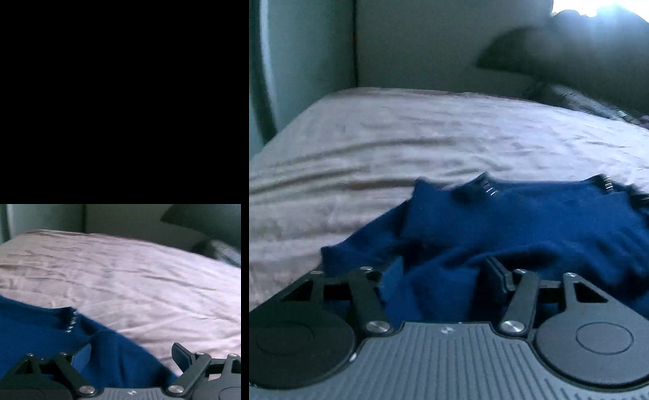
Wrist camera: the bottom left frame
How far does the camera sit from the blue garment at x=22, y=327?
168 mm
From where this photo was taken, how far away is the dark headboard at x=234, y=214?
785 mm
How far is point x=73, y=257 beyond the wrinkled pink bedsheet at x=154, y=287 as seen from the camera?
73 mm
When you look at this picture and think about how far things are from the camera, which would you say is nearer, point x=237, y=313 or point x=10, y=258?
point x=237, y=313
